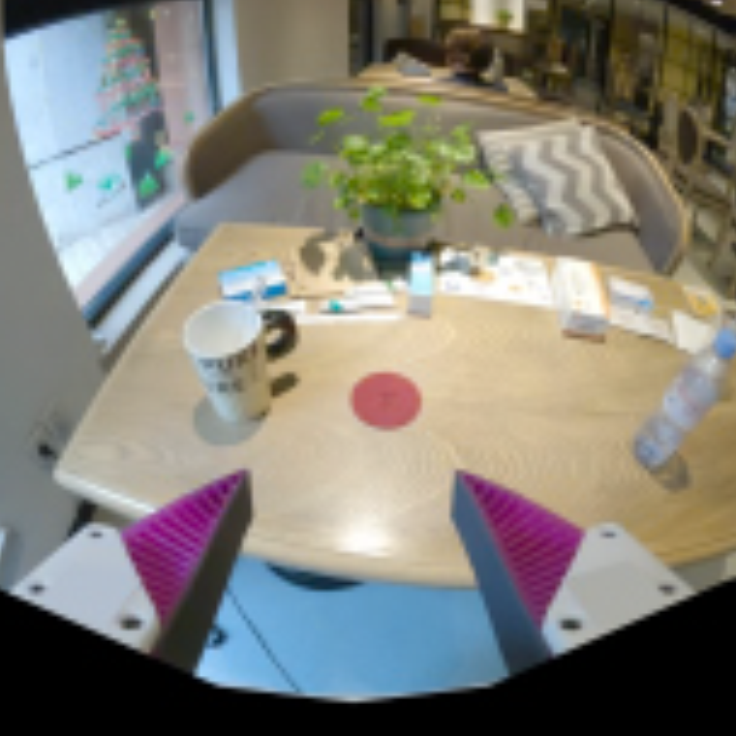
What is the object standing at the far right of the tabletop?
A clear plastic bottle
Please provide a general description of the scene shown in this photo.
A light wooden table stands in front of a curved grey sofa beside a window, with a mug, a bottle, a leafy plant and various small boxes and papers on it. A flat red disc lies near the middle of the table. Two gripper fingers with purple ribbed sections reach in from the bottom of the view.
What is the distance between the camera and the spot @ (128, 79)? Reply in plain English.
It's 102.8cm away.
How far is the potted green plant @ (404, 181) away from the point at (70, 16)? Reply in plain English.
114.1cm
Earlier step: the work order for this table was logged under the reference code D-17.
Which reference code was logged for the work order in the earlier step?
The work order was logged under the reference code D-17.
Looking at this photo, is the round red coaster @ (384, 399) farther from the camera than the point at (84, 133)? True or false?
False
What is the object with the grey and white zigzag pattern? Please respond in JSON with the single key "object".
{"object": "cushion"}
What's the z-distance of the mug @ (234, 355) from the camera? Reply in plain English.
Close to 42.2cm.
